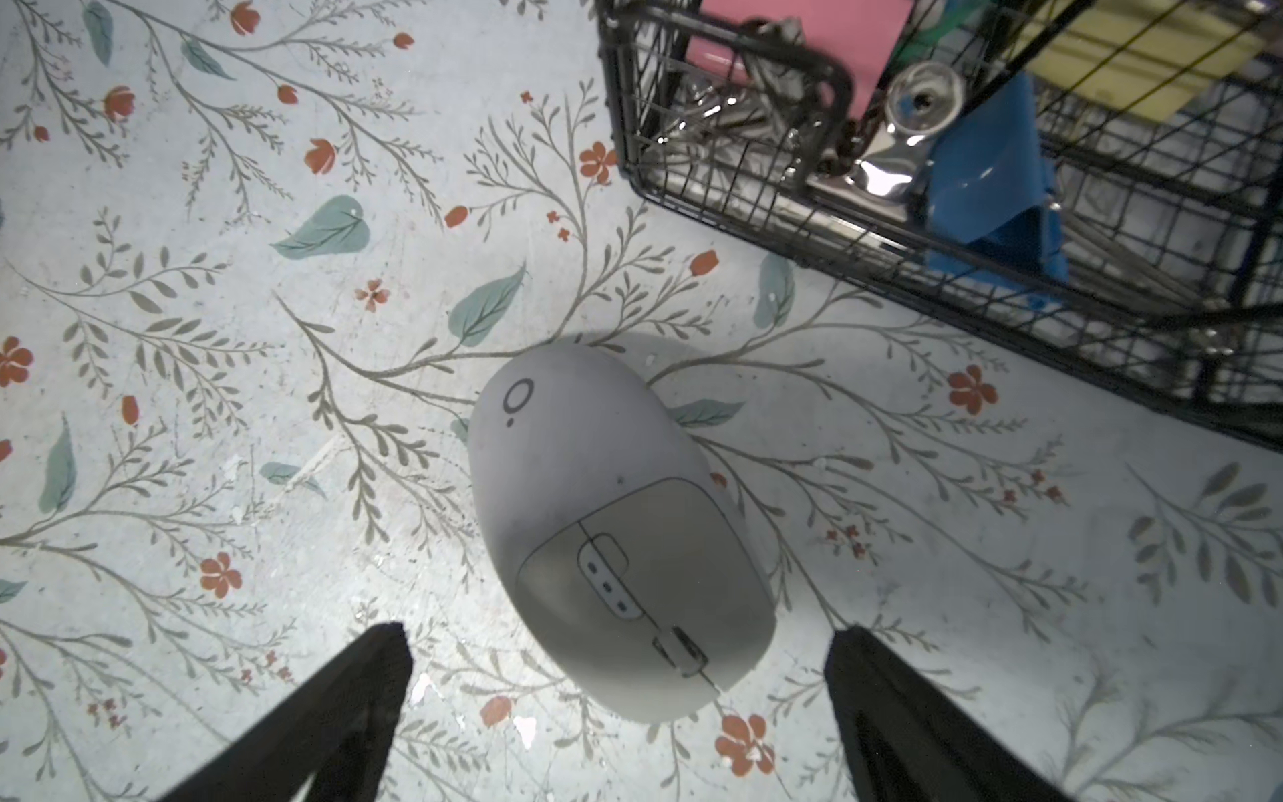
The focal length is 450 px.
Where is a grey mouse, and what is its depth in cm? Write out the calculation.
Pixel: (619, 535)
Edges: (508, 595), (707, 468)
Apparent span = √((707 − 508)² + (595 − 468)²) = 236 px
Actual span ≈ 5.9 cm
Distance from the camera = focal length × actual span / apparent span = 450 × 5.9 / 236 = 11.2 cm
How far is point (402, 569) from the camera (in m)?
0.148
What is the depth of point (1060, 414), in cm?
14.0
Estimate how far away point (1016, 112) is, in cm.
11.1
